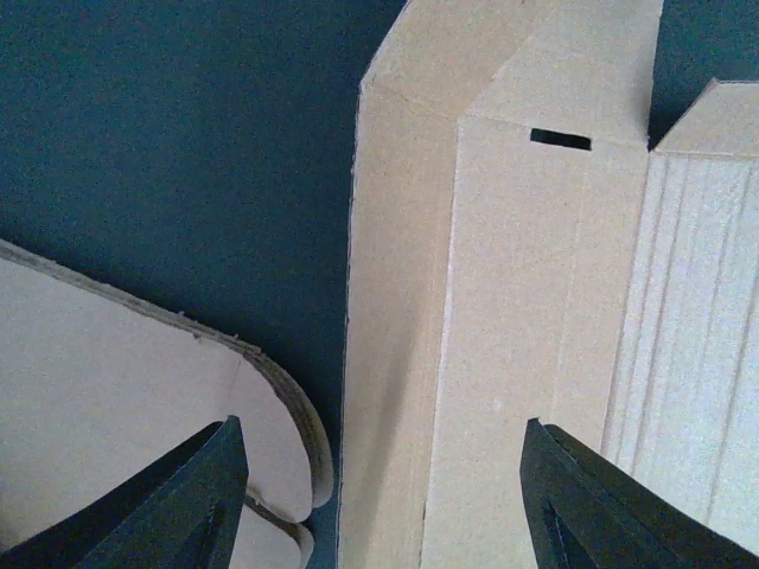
lateral move to align with the cardboard located at (x=493, y=236) - 3.5 centimeters right
the cardboard located at (x=493, y=236) forward distance from tips along the tool axis - 7.0 centimeters
